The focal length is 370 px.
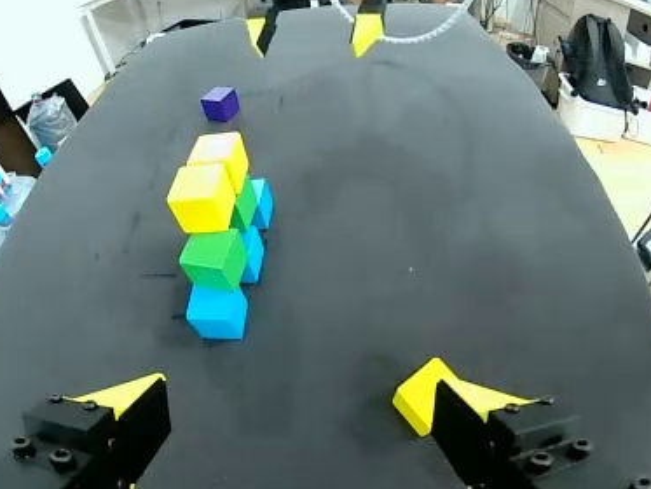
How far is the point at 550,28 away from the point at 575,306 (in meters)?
2.030

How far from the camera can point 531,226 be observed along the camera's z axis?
0.277 metres

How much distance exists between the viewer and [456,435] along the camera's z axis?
84 millimetres

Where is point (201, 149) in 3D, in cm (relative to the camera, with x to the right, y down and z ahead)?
(-8.1, -6.3, 22.7)

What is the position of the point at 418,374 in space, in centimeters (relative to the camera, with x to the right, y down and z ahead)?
(5.1, 7.1, 18.8)

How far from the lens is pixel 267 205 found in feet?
0.966

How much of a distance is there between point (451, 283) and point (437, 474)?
5.18 inches

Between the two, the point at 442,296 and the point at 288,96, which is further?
the point at 288,96

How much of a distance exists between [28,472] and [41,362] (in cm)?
26.8

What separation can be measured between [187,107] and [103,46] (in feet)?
9.222

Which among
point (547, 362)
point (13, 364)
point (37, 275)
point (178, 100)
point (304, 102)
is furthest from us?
point (178, 100)

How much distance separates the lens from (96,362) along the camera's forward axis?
23.2 centimetres

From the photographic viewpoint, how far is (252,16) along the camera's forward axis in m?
0.300

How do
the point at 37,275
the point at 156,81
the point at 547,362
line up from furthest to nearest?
the point at 156,81 → the point at 37,275 → the point at 547,362

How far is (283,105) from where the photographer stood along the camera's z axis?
0.411 m

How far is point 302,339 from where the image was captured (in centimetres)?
23.7

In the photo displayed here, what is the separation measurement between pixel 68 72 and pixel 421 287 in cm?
295.9

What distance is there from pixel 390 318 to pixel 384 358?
2.9 cm

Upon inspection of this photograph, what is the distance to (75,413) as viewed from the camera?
0.205 feet

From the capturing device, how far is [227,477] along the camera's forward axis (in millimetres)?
183

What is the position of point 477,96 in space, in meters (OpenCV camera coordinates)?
(0.189, -0.180, 0.399)

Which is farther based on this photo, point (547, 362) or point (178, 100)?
point (178, 100)

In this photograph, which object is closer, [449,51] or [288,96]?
[288,96]
